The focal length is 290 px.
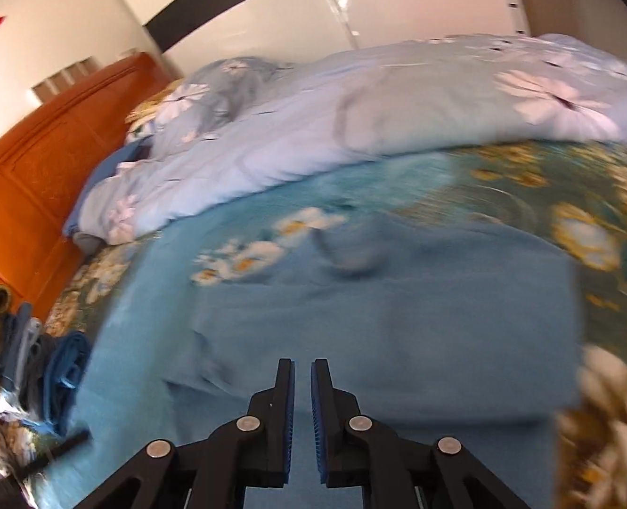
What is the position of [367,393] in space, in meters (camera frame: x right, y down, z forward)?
(0.035, 0.085, 0.162)

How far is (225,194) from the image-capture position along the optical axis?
49.4 cm

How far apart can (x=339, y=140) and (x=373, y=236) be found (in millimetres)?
185

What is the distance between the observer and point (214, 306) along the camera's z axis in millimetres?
280

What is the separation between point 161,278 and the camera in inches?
17.25

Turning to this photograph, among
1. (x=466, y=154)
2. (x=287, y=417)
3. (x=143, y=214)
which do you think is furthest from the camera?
(x=143, y=214)

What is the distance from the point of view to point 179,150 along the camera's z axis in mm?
725

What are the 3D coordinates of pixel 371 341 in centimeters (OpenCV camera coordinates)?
(4.1, 6.0, 19.4)

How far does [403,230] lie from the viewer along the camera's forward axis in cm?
27.4

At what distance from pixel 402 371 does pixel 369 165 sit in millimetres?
305

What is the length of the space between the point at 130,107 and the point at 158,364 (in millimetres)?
1280

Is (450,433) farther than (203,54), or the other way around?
(203,54)

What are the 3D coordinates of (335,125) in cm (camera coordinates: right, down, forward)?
(3.6, -20.4, 42.2)

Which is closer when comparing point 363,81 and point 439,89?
point 439,89

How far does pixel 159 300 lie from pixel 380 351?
0.350 metres

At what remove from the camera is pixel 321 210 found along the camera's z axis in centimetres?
37.0

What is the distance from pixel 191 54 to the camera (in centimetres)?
138.0

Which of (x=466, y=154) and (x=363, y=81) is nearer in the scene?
(x=466, y=154)

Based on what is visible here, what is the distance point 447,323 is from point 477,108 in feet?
1.031

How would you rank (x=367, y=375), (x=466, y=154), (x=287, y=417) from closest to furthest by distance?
1. (x=287, y=417)
2. (x=367, y=375)
3. (x=466, y=154)

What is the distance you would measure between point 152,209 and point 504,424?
68.2 cm

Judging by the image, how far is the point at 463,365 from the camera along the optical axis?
15.6 centimetres

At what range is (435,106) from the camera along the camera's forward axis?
350mm
